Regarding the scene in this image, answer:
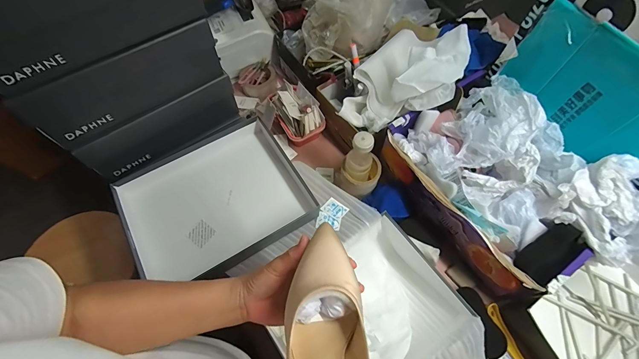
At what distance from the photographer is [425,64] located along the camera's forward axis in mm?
550

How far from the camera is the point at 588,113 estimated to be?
0.552 meters

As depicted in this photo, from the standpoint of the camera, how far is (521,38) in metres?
0.607

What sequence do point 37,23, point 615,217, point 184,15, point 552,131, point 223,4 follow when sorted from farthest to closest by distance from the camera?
point 223,4
point 552,131
point 615,217
point 184,15
point 37,23

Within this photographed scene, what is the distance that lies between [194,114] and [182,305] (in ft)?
1.269

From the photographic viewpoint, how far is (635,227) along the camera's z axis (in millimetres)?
500

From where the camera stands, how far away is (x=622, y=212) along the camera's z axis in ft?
1.644

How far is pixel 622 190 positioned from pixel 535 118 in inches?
7.01

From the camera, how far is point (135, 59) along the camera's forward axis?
0.473 metres

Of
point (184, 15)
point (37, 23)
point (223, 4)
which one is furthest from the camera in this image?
point (223, 4)

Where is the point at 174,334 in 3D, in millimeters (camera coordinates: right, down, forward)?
(-165, 176, 344)

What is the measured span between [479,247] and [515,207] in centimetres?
9.7

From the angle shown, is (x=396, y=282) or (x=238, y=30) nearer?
(x=396, y=282)

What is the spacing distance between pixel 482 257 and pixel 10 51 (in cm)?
77.1

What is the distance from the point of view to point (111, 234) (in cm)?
77.1

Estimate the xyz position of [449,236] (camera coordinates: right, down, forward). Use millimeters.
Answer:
(275, 120, 639)

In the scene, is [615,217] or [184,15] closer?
[184,15]

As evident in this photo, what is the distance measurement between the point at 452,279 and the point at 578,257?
0.698 feet

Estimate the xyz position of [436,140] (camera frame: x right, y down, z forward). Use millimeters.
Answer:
(235, -78, 608)

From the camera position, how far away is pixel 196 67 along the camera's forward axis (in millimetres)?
555

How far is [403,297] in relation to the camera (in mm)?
599

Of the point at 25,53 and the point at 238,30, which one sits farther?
the point at 238,30

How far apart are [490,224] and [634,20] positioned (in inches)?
14.47
